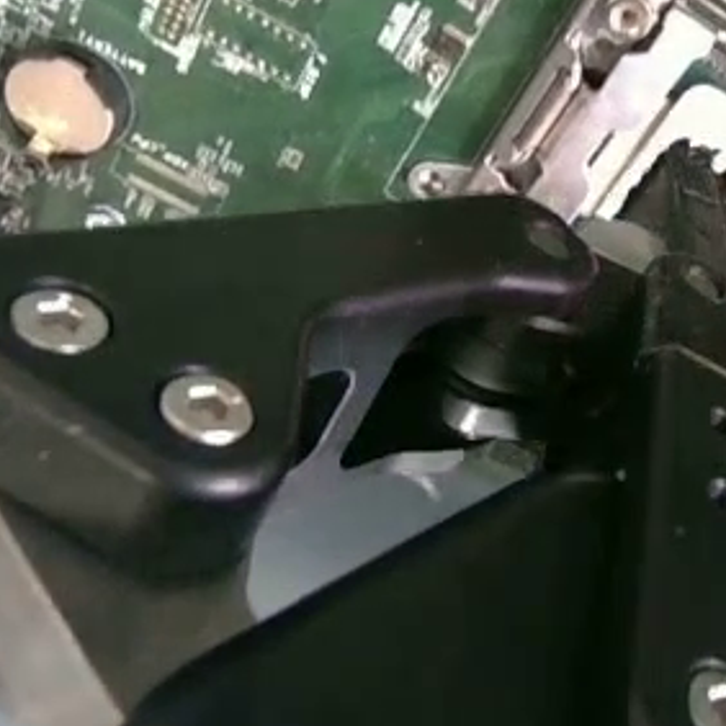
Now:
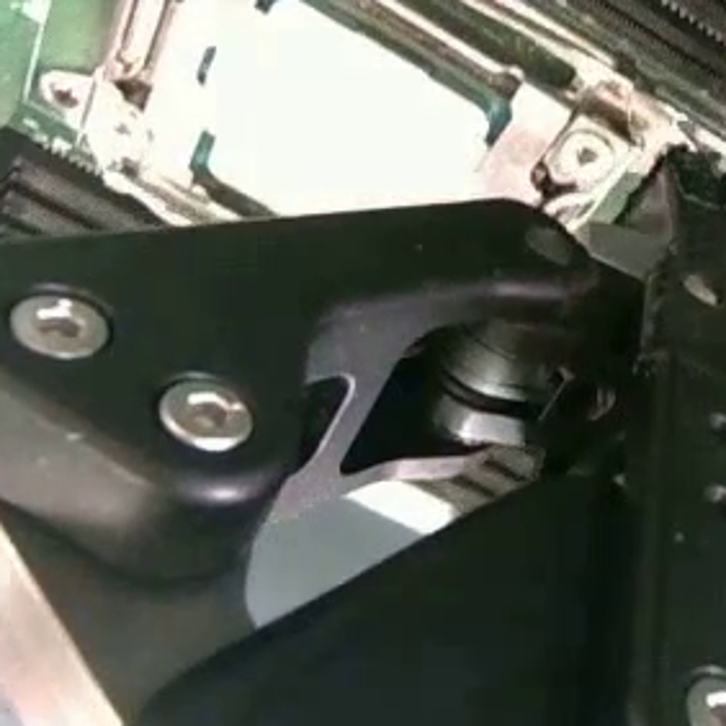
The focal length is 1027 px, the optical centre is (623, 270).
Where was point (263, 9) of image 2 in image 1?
[674, 95]
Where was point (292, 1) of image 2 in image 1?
[704, 87]
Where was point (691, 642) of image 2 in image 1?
on the gripper
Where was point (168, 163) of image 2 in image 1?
hidden
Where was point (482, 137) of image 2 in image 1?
out of view
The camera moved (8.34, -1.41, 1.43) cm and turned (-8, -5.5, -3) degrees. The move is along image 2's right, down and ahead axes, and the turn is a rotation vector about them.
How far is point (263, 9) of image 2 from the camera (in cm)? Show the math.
Same point in image 1: (674, 95)
Lens distortion: small
Corrected for the turn = (674, 95) rotated by (8, 5.5, 3) degrees = (791, -54)
Disparity in x = 791 - 263 = 528 px
Pixels from centre = 791 - 623 = 168 px
Depth = (focal length × move right - pixels from centre × move ahead) / disparity = (1027 × 8.34 - 168 × 1.43) / 528 = (8565.18 - 240.24) / 528 = 8324.94 / 528 = 15.8 cm
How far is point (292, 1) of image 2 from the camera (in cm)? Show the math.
Same point in image 1: (704, 87)
Lens distortion: small
Corrected for the turn = (704, 87) rotated by (8, 5.5, 3) degrees = (823, -62)
Disparity in x = 823 - 292 = 531 px
Pixels from centre = 823 - 623 = 200 px
Depth = (focal length × move right - pixels from centre × move ahead) / disparity = (1027 × 8.34 - 200 × 1.43) / 531 = (8565.18 - 286) / 531 = 8279.18 / 531 = 15.6 cm
